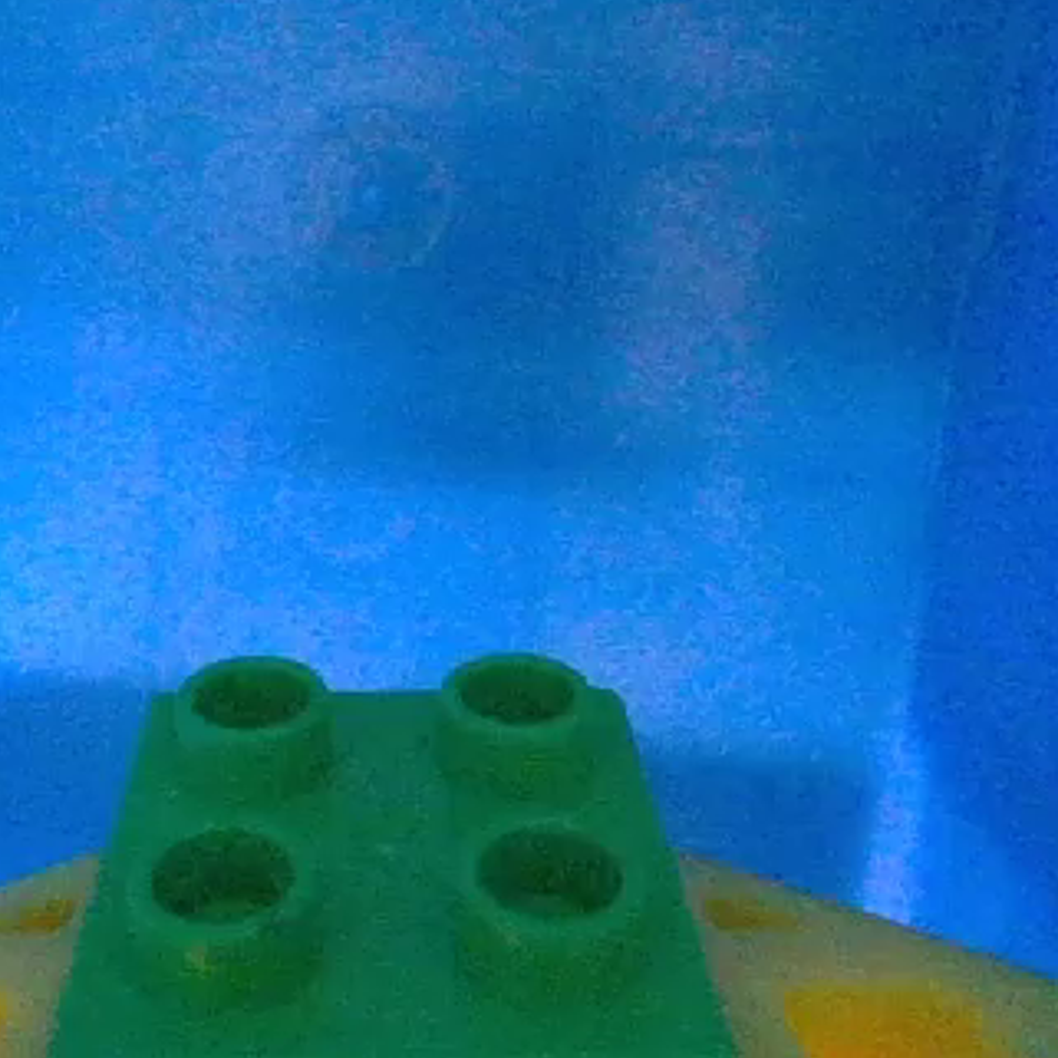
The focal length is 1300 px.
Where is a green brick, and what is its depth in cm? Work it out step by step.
Location: (387, 977)
Edge pixels: (80, 936), (693, 936)
Size in the image = 693 − 80 = 613 px
Real size ≈ 3.2 cm
Depth = focal length × real size ÷ size in the image = 1300 × 3.2 ÷ 613 = 6.8 cm
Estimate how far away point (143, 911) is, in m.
0.06
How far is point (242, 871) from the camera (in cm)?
7.2
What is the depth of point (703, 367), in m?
0.14
